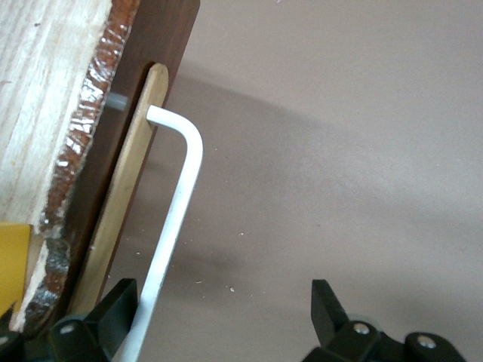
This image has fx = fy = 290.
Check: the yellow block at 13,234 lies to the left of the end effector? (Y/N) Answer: Y
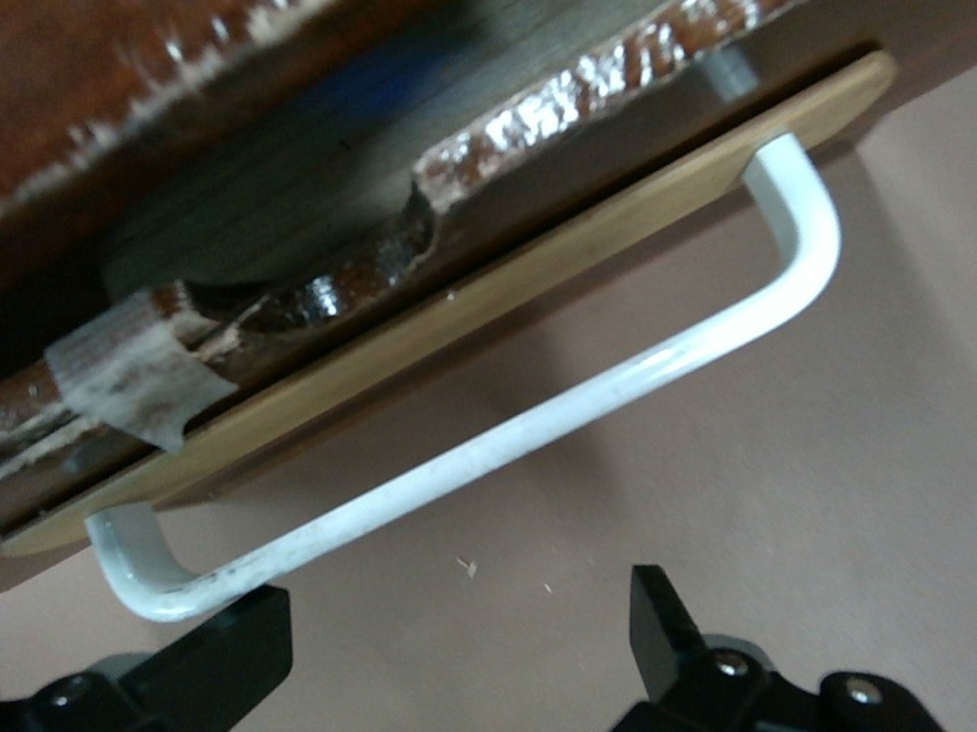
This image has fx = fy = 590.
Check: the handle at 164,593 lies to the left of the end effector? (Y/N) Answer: Y
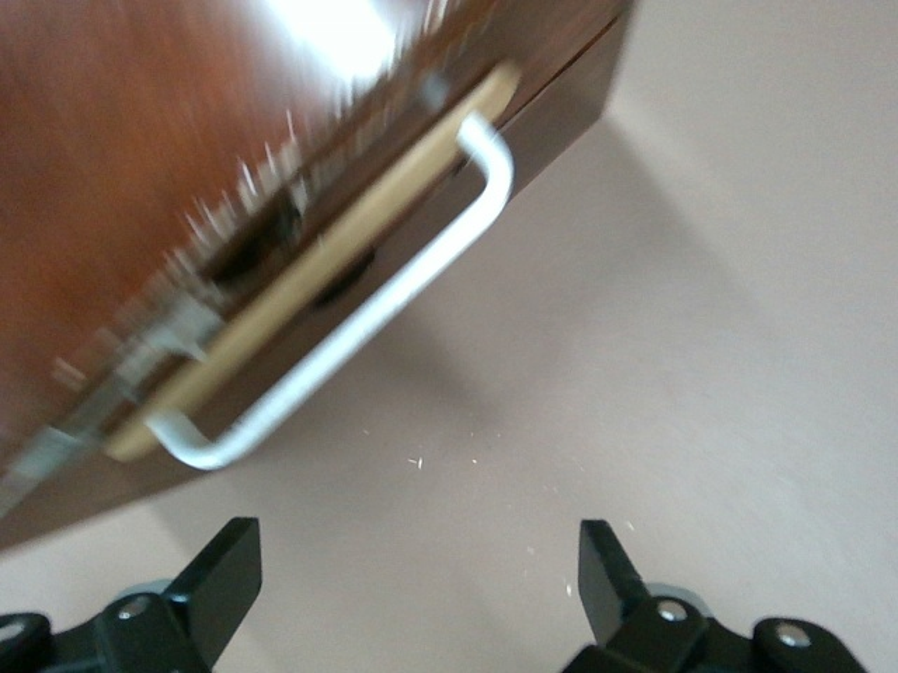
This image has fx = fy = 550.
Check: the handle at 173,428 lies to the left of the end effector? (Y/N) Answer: Y
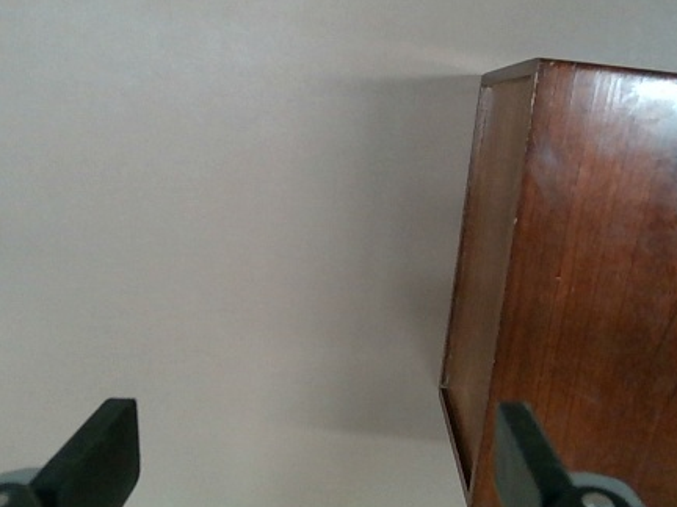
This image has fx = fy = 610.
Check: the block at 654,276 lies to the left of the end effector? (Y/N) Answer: N
